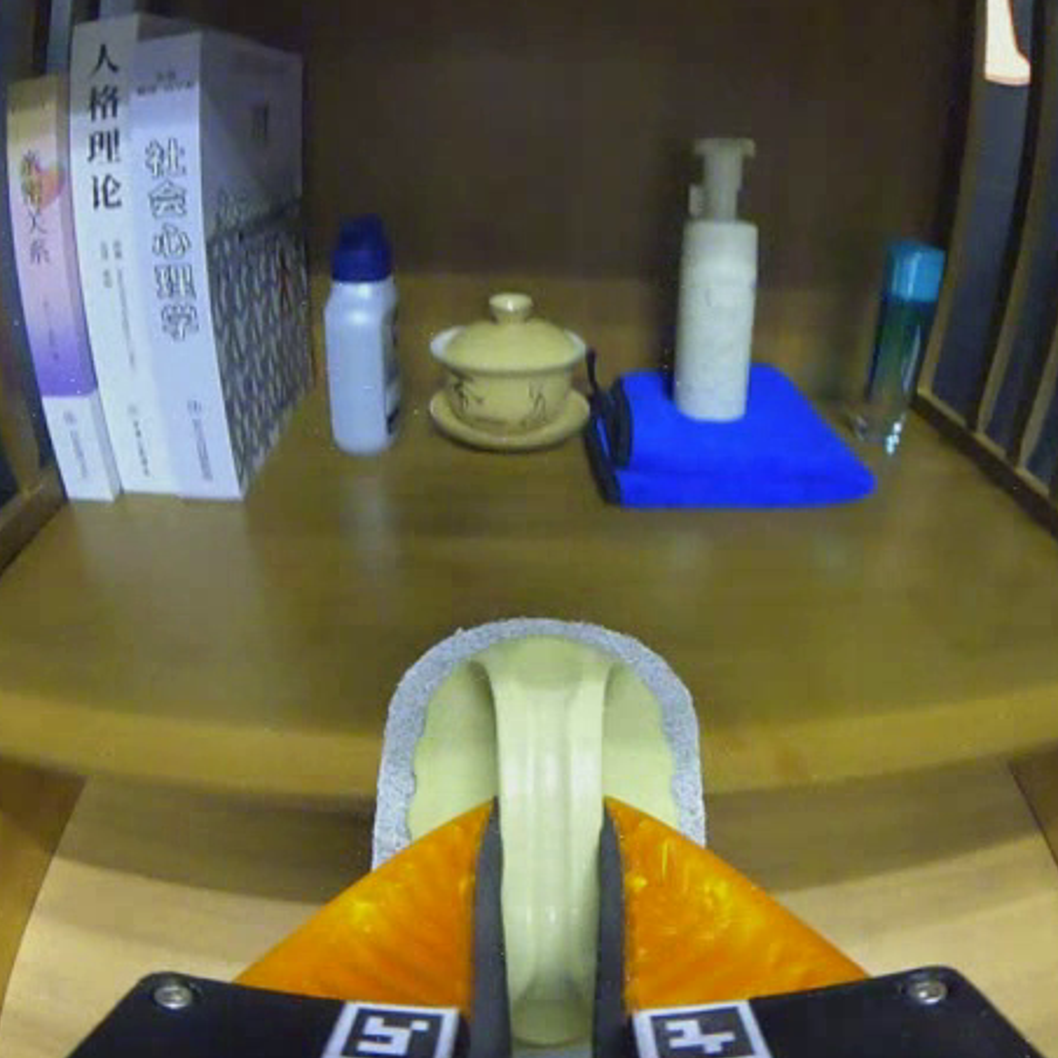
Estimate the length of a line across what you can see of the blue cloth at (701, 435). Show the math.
Physical size ≈ 13.7 cm
Edge pixels: (588, 435), (836, 435)
Apparent size = 836 − 588 = 248 px
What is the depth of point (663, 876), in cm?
11.1
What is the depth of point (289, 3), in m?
0.357
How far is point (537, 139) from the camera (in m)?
0.423
